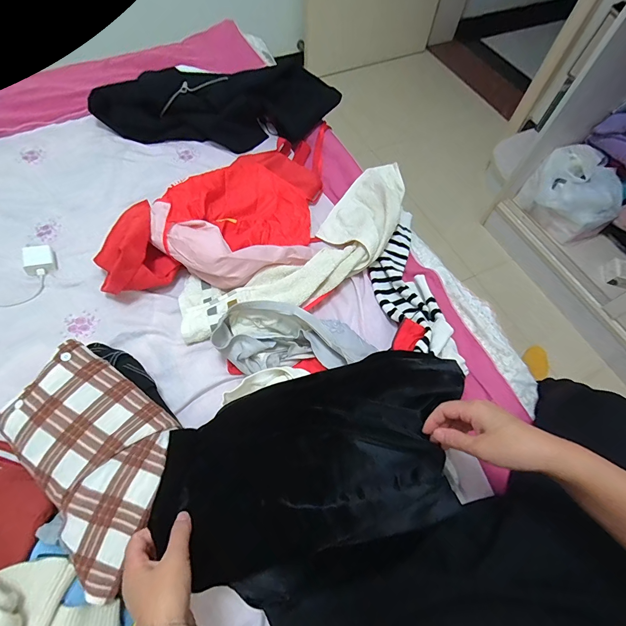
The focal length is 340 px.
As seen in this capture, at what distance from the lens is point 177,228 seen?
25.71 inches

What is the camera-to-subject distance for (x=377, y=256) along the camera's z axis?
70.4cm

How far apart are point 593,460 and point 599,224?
124.1 cm

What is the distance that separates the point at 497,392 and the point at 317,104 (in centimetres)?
83.3

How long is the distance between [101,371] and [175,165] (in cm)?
58.8

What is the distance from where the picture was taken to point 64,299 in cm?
66.9

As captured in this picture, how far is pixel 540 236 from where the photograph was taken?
1327mm

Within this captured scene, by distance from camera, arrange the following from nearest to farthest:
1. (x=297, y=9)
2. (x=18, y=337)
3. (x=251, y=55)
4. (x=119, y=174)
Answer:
1. (x=18, y=337)
2. (x=119, y=174)
3. (x=251, y=55)
4. (x=297, y=9)

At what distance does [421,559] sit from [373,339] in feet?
1.118

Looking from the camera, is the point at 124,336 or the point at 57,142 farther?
the point at 57,142

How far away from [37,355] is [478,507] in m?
0.796

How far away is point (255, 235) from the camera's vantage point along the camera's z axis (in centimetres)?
72.3

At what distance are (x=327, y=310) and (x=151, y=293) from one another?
1.148ft

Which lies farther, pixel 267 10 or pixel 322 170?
pixel 267 10

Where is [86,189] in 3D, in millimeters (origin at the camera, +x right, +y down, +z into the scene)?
(-535, -291, 812)

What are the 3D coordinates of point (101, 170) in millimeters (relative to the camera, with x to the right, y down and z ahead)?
(-514, -347, 836)

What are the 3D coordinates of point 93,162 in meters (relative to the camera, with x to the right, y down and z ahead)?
(-0.539, -0.371, 0.845)

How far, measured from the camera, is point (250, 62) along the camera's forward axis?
101.6 centimetres

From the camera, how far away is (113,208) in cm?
80.2

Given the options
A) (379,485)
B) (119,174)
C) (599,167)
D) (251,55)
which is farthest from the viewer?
(599,167)

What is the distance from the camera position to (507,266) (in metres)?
1.456

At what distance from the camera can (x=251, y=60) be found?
1023 mm
